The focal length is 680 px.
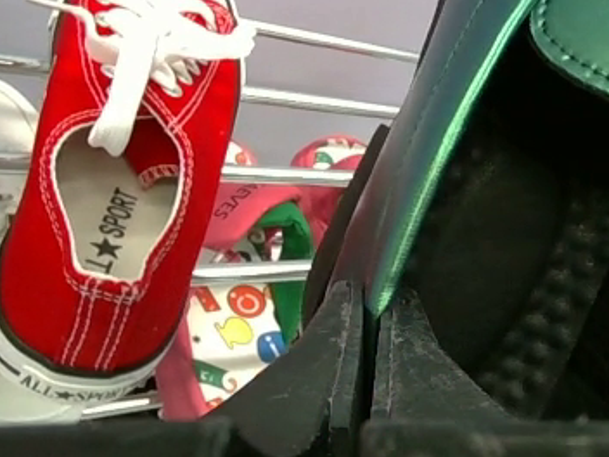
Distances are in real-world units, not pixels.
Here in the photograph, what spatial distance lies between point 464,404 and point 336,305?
49 millimetres

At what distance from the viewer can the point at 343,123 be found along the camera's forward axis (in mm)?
620

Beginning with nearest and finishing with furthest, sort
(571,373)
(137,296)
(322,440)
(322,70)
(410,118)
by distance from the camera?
(322,440)
(410,118)
(571,373)
(137,296)
(322,70)

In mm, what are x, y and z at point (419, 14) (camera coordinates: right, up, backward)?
(98, 182, -568)

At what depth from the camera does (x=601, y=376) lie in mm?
168

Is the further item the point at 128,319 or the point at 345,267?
the point at 128,319

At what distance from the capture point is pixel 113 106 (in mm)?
224

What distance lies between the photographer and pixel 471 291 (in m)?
0.17

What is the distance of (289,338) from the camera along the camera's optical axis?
1.477 feet

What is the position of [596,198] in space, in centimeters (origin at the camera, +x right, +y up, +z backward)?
(7.8, 0.8, -17.3)

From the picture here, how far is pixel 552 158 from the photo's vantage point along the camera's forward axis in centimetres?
17.4

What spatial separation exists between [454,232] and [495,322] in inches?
1.07

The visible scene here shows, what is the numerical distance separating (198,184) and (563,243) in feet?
0.46

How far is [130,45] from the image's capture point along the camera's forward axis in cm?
23.7

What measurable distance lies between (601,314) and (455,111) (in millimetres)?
85

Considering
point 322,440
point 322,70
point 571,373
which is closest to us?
point 322,440

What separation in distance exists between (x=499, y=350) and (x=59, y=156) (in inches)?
5.97

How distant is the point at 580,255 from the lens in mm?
174

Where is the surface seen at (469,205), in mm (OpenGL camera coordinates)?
(43, 6, -174)

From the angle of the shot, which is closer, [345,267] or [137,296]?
[345,267]

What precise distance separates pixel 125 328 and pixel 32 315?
0.03 meters

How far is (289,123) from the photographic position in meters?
0.59

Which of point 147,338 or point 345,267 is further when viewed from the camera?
point 147,338
